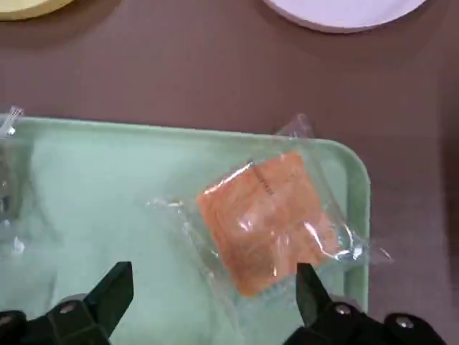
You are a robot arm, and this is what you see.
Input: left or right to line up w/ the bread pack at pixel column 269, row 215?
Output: Right.
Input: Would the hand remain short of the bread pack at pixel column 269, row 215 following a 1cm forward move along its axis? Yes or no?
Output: Yes.
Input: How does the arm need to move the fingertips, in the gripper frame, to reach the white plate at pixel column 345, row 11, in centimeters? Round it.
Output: Right 10cm; up 18cm; forward 10cm.
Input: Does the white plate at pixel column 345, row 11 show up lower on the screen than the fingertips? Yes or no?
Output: No.
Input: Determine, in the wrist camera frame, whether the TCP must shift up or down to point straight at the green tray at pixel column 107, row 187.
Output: Up.
